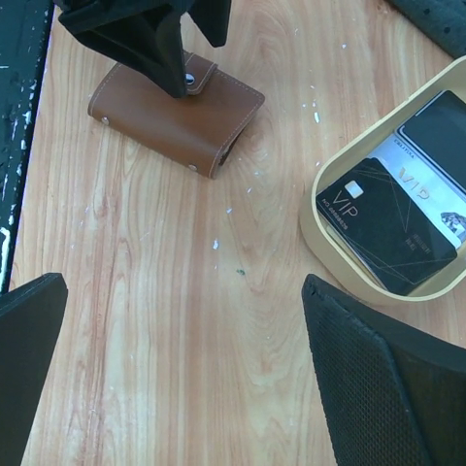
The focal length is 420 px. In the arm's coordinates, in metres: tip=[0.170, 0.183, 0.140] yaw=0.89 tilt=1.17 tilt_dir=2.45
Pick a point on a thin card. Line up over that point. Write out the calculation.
Thin card: at (454, 217)
Going straight down, the gripper lands at: (177, 319)
Offset right in the picture ≈ 0.188 m
Offset up in the picture ≈ 0.068 m
Picture right, in the arm's axes = (cos(yaw), sin(yaw)) = (cos(0.89), sin(0.89)) = (0.629, 0.777)
Picture up, in the arm's axes = (-sin(yaw), cos(yaw)) = (-0.777, 0.629)
Move = offset right × picture right + offset up × picture up = 0.188 × (0.629, 0.777) + 0.068 × (-0.777, 0.629) = (0.065, 0.189) m
Goal = tip + move = (0.170, 0.183) + (0.065, 0.189) = (0.235, 0.372) m
Length of the move = √(0.065² + 0.189²) = 0.200 m
Lined up before moving (within 0.02 m)? 0.200 ≥ 0.02, so no
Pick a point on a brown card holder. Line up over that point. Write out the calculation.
Brown card holder: at (188, 126)
Going straight down, the gripper lands at: (177, 319)
Offset right in the picture ≈ 0.005 m
Offset up in the picture ≈ 0.126 m
Picture right, in the arm's axes = (cos(yaw), sin(yaw)) = (cos(0.89), sin(0.89)) = (0.629, 0.777)
Picture up, in the arm's axes = (-sin(yaw), cos(yaw)) = (-0.777, 0.629)
Move = offset right × picture right + offset up × picture up = 0.005 × (0.629, 0.777) + 0.126 × (-0.777, 0.629) = (-0.095, 0.083) m
Goal = tip + move = (0.170, 0.183) + (-0.095, 0.083) = (0.075, 0.266) m
Length of the move = √((-0.095)² + 0.083²) = 0.126 m
Lined up before moving (within 0.02 m)? 0.126 ≥ 0.02, so no
